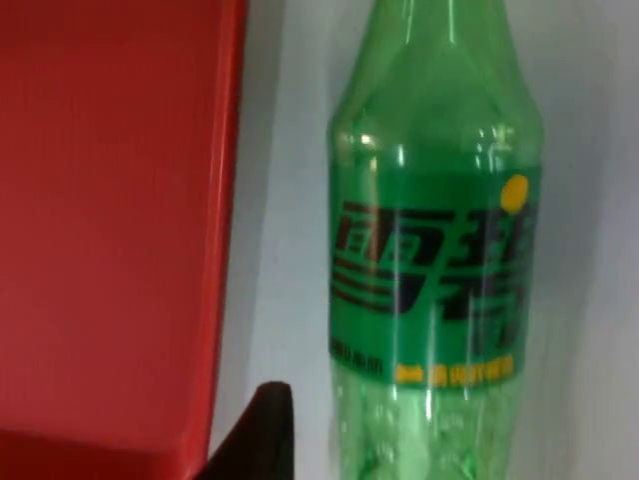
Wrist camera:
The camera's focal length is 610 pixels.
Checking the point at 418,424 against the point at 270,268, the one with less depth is the point at 418,424.
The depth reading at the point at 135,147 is 8.8 in.
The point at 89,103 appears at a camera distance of 8.7 in.
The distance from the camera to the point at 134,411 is 9.8 in.
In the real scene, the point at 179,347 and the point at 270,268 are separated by 1.9 in, point to point.
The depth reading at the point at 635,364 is 8.9 in.
